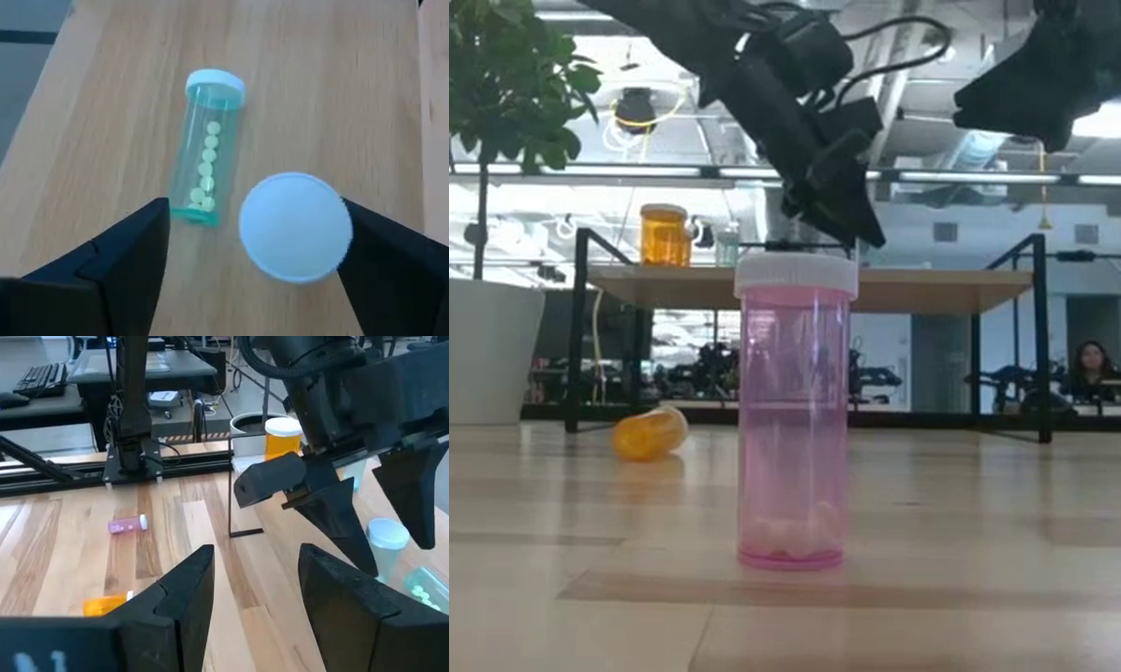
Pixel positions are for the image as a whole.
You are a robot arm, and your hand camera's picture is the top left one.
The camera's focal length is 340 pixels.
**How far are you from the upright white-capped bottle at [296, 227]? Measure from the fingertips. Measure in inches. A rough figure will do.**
1in

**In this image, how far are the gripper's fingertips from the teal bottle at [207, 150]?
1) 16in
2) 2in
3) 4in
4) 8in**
2)

